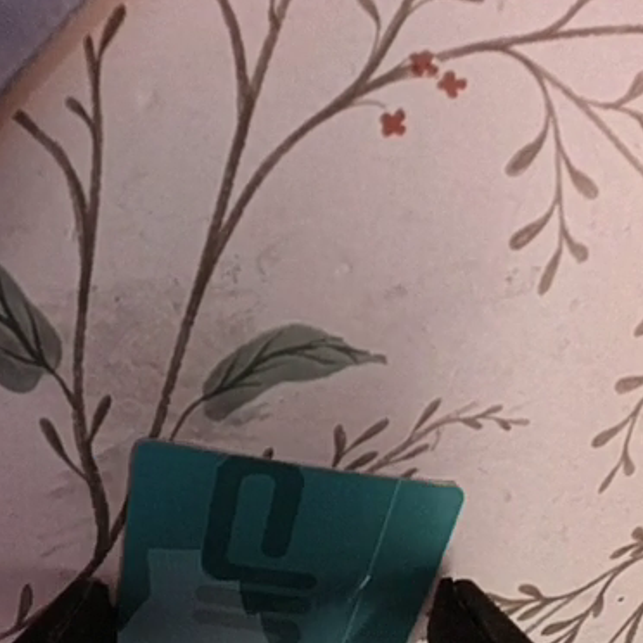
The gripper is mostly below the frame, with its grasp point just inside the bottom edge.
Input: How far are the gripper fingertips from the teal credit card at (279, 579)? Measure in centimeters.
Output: Approximately 0.6 cm.
